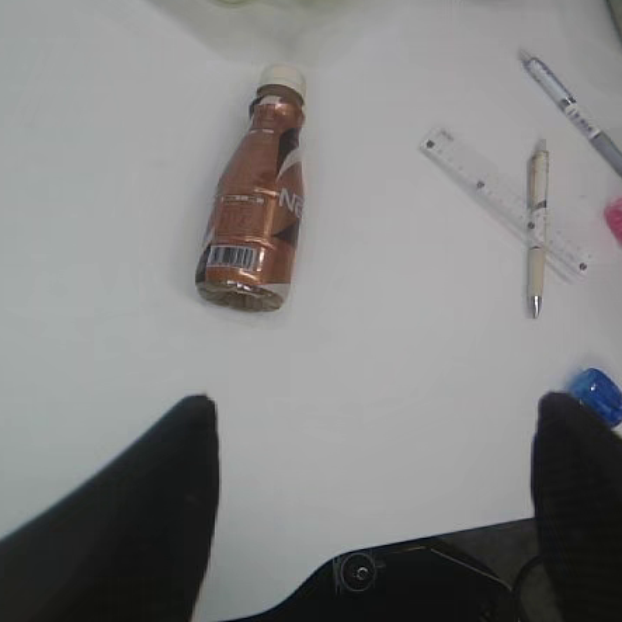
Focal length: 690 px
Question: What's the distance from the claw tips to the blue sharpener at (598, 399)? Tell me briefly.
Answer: 41.1 centimeters from the fingertips.

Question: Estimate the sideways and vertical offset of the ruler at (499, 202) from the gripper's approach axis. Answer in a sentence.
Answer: Shift 9.8 centimeters right and 7.5 centimeters down.

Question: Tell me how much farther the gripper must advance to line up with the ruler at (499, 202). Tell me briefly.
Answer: Around 41.0 centimeters to go.

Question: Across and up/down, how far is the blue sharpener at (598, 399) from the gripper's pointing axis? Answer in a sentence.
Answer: It's 16.1 centimeters right and 19.4 centimeters down.

